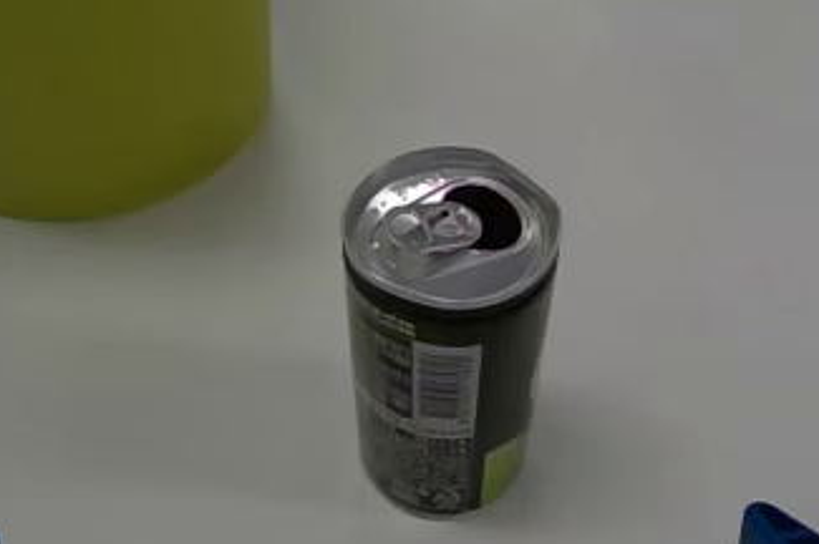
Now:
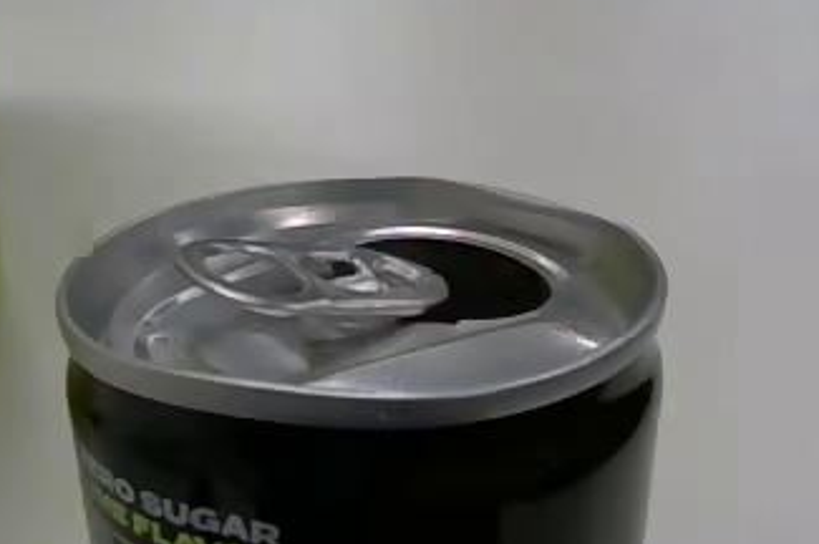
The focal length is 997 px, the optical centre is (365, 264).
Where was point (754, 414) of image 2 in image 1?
[757, 160]
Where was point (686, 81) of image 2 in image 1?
out of view
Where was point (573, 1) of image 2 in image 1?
out of view
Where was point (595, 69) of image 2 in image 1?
out of view
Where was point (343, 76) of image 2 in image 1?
out of view
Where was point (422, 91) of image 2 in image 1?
out of view
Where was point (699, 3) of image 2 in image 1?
out of view
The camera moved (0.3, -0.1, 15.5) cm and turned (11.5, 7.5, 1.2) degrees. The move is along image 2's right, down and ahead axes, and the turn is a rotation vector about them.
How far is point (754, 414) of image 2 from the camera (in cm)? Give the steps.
In image 1: (757, 160)
Lens distortion: small
Corrected for the turn = (757, 160) rotated by (-11.5, -7.5, -1.2) degrees = (612, 355)
Parallax in x = 612 - 754 = -142 px
Pixels from centre = 612 - 365 = 247 px
Depth = (focal length · move right - pixels from centre · move ahead) / parallax = (997 · 0.3 - 247 · 15.5) / (-142) = (299.1 - 3828.5) / (-142) = -3529.4 / (-142) = 24.9 cm
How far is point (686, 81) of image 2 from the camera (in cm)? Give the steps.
In image 1: out of view, so can't triangulate
Depth by eye ≈ 40.1 cm
